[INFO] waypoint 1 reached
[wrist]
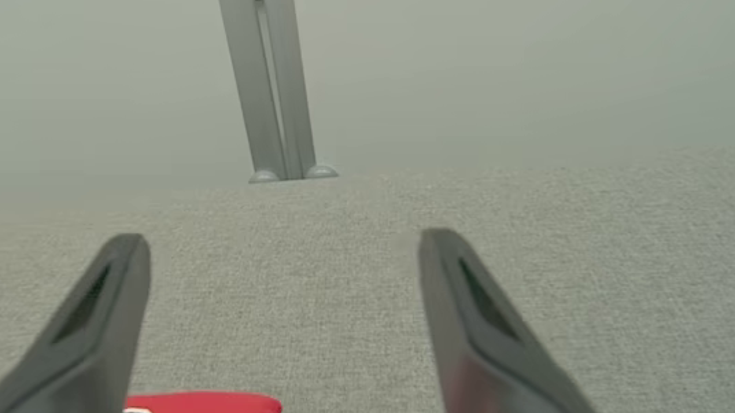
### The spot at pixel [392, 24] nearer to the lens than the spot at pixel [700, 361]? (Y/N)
N

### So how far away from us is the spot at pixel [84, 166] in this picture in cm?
79.3

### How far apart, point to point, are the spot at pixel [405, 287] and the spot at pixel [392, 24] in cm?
43.4

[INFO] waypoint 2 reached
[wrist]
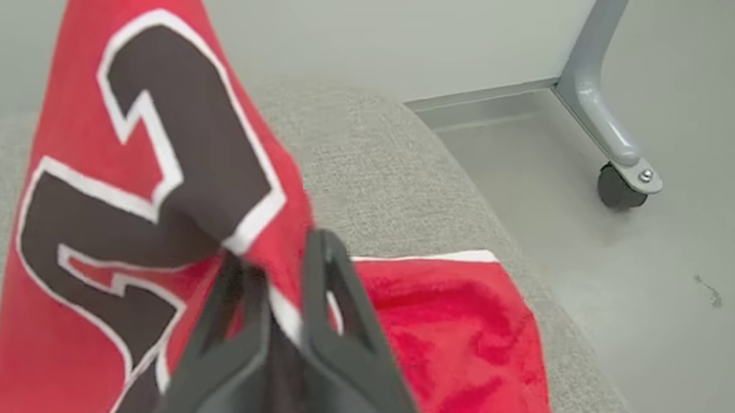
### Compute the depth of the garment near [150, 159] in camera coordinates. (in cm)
10.6

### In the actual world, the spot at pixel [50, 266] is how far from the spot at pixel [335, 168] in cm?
25.7

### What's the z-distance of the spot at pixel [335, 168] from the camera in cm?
38.7

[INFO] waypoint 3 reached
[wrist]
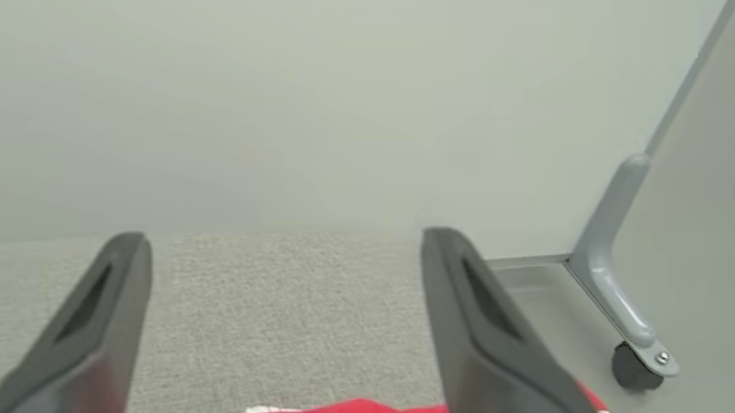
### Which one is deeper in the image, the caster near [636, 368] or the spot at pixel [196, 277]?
caster near [636, 368]

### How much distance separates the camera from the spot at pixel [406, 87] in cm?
70.1

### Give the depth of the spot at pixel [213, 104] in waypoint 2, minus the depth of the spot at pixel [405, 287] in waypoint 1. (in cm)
-23.2

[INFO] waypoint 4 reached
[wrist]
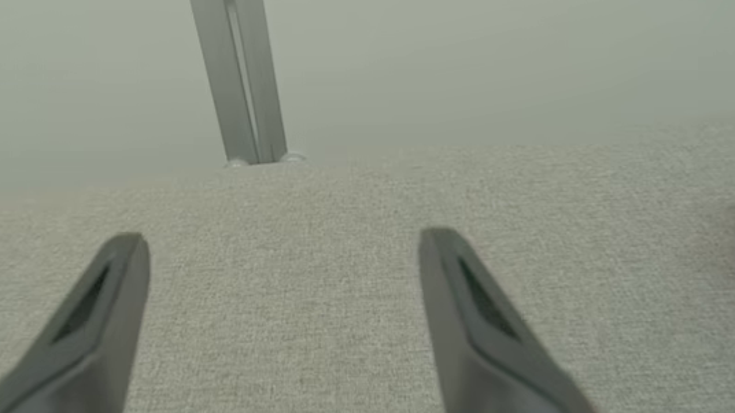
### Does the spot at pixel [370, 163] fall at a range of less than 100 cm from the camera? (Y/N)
Y

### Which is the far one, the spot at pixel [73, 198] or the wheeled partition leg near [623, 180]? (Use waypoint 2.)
wheeled partition leg near [623, 180]

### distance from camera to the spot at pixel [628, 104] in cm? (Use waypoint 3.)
82.8

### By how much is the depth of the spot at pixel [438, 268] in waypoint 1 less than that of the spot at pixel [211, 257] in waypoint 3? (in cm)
28.8

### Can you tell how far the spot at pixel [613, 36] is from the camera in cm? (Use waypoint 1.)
71.0

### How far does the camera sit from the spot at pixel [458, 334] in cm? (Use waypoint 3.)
9.0

